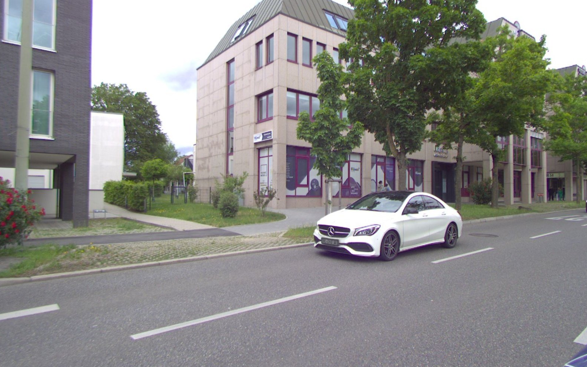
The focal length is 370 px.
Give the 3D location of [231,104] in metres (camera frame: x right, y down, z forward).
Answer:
(-4.44, -5.42, 26.29)

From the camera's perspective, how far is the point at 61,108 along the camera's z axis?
1467cm

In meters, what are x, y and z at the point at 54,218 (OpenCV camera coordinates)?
(-12.58, 1.79, 19.00)

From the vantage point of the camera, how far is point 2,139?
44.2ft

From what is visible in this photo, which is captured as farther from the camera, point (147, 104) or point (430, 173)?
point (147, 104)

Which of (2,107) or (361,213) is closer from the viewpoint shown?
(361,213)

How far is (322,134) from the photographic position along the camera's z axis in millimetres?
12528

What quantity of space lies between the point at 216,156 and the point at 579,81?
37.9 m

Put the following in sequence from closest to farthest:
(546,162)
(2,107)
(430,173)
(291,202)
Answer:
(2,107) → (291,202) → (430,173) → (546,162)

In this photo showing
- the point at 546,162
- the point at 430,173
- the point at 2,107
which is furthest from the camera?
the point at 546,162

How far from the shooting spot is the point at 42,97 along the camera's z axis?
14.5 meters

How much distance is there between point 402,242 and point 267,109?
20.2 m

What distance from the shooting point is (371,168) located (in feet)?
85.6

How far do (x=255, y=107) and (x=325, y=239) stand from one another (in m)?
16.7

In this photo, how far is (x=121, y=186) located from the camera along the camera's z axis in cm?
2823

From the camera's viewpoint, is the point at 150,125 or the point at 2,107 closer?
the point at 2,107

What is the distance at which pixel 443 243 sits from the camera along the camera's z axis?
9904 mm

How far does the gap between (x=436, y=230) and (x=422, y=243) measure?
1.96 feet

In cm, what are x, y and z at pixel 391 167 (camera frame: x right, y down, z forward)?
(739, -117, 2818)

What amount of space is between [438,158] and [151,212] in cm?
2314

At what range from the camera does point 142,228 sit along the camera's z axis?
46.7 feet

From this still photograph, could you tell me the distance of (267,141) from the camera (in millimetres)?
22511

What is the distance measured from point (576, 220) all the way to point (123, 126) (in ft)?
144
